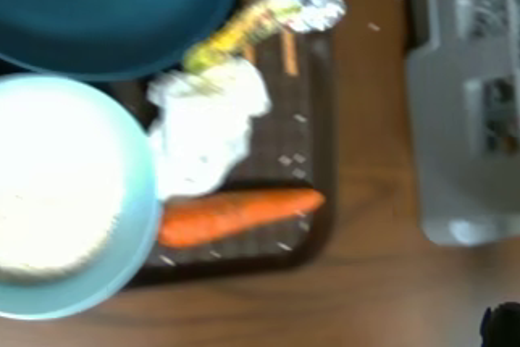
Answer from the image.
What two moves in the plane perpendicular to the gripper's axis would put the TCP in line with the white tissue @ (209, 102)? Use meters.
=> Left: 0.019 meters, then down: 0.053 meters.
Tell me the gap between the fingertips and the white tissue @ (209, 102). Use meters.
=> 0.252 meters.
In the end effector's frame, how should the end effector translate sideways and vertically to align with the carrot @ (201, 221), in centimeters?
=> Left: 2.4 centimeters, then down: 11.5 centimeters.
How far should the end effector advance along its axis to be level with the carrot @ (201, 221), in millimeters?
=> 202 millimeters.
